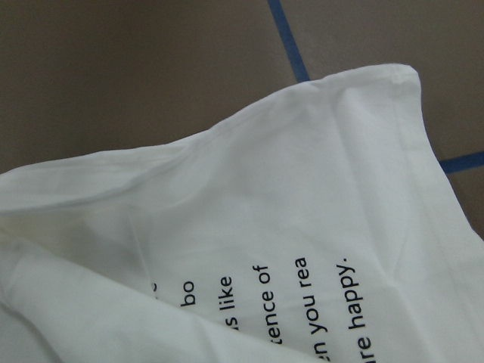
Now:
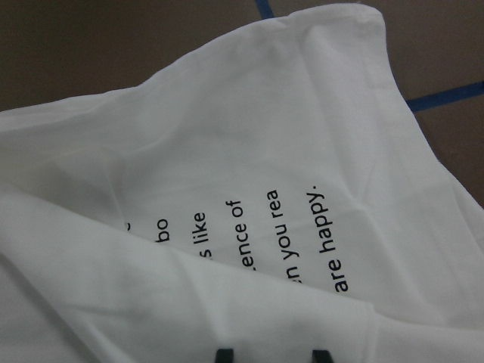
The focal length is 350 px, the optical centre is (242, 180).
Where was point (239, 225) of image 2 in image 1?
[266, 293]
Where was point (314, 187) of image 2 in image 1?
[344, 259]
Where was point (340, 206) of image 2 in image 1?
[371, 281]
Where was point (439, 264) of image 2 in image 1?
[473, 347]
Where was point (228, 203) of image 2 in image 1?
[254, 267]
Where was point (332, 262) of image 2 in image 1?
[361, 340]
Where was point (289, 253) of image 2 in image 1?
[317, 327]
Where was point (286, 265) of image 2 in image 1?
[313, 340]
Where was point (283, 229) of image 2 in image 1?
[312, 301]
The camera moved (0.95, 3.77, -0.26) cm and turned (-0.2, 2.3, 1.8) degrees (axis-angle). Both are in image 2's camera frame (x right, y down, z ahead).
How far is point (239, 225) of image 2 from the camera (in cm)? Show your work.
In image 1: (266, 293)
Lens distortion: small
Without the rotation = (266, 293) rotated by (0.2, -2.3, -1.8) degrees = (255, 291)
Parallax in y = 291 − 225 = 66 px
Pixels from centre = 291 − 180 = 111 px
Depth = (focal length × move down − pixels from centre × move ahead) / parallax = (350 × 3.77 − 111 × (-0.26)) / 66 = (1319.5 − (-28.86)) / 66 = 1348.36 / 66 = 20.4 cm
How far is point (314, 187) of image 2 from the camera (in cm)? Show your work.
In image 1: (344, 259)
Lens distortion: small
Without the rotation = (344, 259) rotated by (0.2, -2.3, -1.8) degrees = (331, 254)
Parallax in y = 254 − 187 = 67 px
Pixels from centre = 254 − 180 = 74 px
Depth = (focal length × move down − pixels from centre × move ahead) / parallax = (350 × 3.77 − 74 × (-0.26)) / 67 = (1319.5 − (-19.24)) / 67 = 1338.74 / 67 = 20.0 cm
